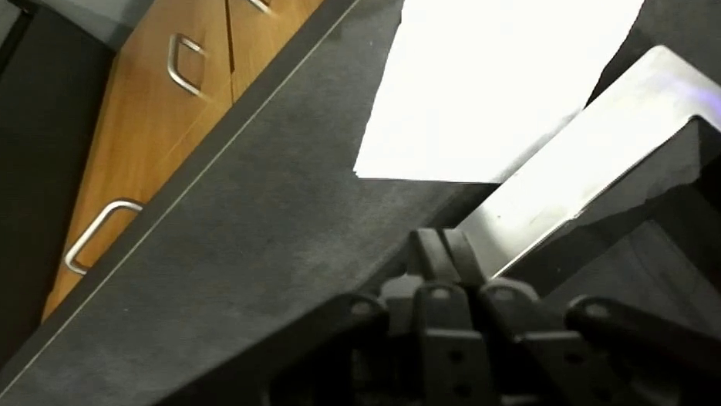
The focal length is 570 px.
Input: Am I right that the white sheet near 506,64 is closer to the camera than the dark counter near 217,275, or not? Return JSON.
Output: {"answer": true}
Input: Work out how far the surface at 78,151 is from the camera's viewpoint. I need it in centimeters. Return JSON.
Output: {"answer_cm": 88.4}
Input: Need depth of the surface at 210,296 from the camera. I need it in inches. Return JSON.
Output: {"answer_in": 18.1}
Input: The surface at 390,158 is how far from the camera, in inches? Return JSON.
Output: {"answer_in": 15.6}
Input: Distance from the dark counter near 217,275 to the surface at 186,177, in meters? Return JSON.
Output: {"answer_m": 0.097}
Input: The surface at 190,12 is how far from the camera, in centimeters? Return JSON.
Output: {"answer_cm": 72.5}
